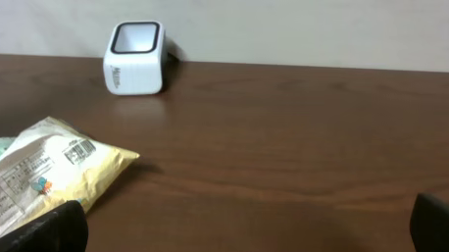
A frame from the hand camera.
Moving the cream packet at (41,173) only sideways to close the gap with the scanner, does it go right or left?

right

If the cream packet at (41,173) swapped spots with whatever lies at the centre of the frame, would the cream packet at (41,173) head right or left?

right

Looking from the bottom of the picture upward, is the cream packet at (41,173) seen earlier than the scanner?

yes

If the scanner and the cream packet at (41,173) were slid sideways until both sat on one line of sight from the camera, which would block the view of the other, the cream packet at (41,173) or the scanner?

the cream packet

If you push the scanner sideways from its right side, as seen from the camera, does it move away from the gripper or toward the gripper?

away from the gripper

